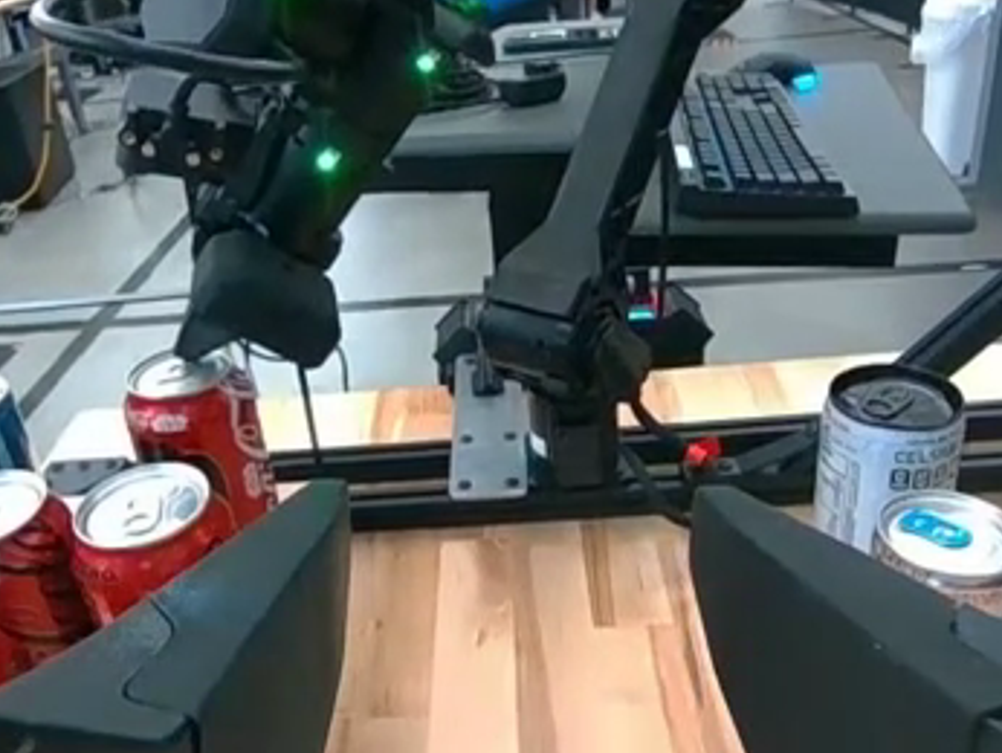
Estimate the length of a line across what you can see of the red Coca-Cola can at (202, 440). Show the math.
Physical size ≈ 6.0 cm
Opposite edges: (136, 454), (258, 430)
Size in the image = √((258 - 136)² + (454 - 430)²) = 124 px
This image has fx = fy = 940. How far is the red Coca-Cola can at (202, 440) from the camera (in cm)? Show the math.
Distance = focal length · physical size / size in the image = 940 · 6.0 / 124 = 45.5 cm
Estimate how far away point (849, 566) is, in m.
0.08
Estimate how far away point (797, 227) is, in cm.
84.4
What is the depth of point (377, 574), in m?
0.57
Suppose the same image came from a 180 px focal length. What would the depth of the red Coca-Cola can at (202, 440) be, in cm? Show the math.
Distance = focal length · physical size / size in the image = 180 · 6.0 / 124 = 8.7 cm
